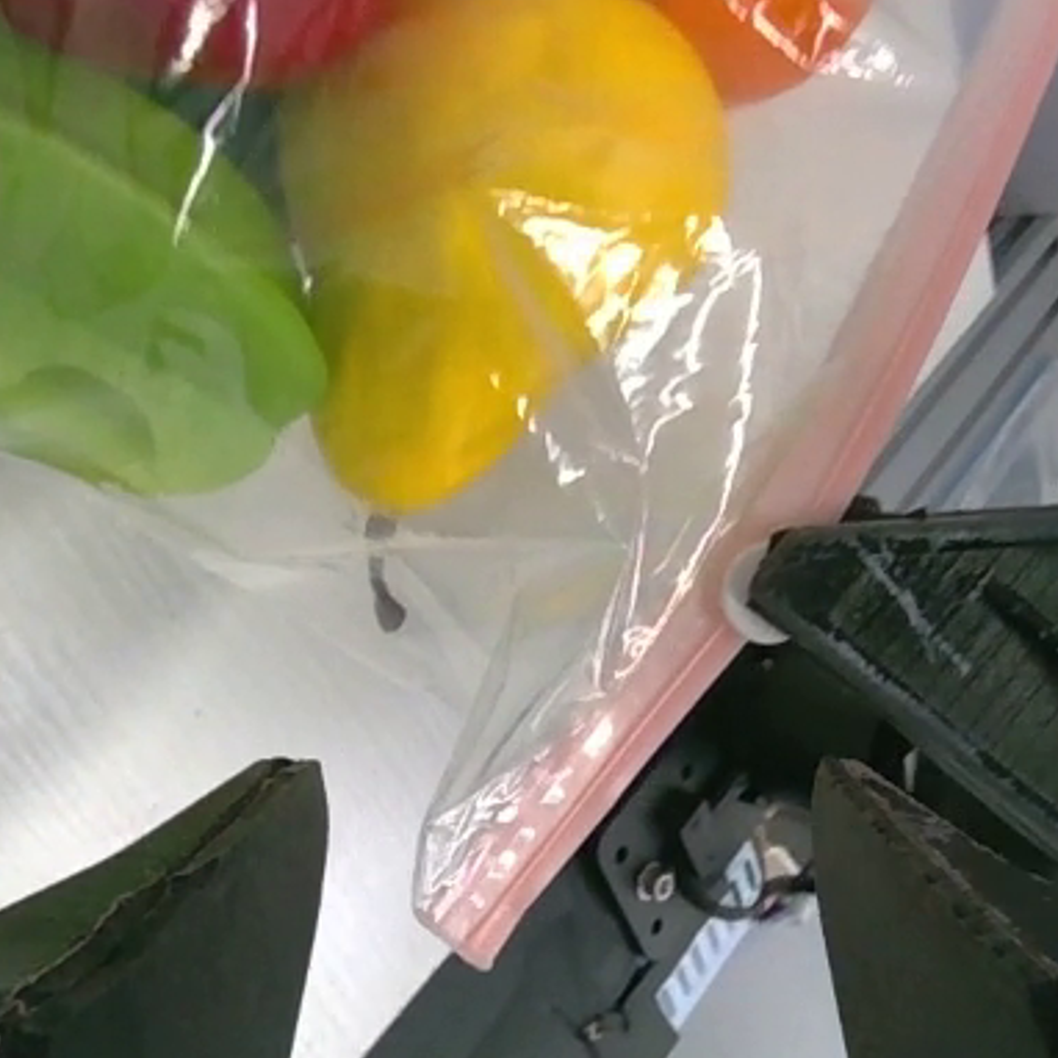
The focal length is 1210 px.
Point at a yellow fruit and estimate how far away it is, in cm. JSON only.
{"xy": [461, 231], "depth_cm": 15.2}
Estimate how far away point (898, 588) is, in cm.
18.5
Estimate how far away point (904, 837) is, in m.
0.111
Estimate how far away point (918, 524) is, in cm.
18.6
